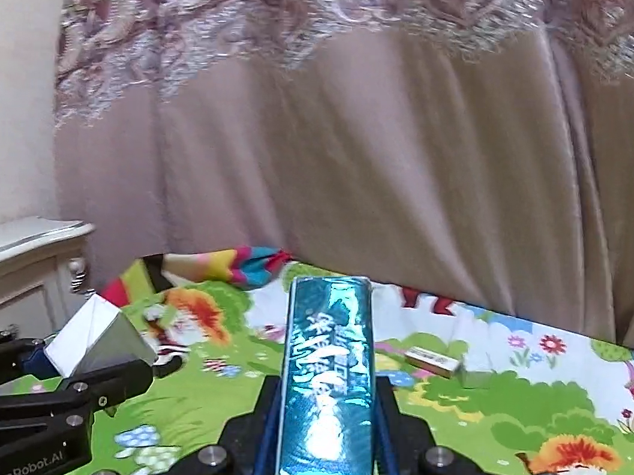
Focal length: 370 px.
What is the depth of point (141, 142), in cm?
71.3
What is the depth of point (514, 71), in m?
0.37
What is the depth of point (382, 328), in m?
0.64
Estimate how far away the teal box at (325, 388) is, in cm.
10.3
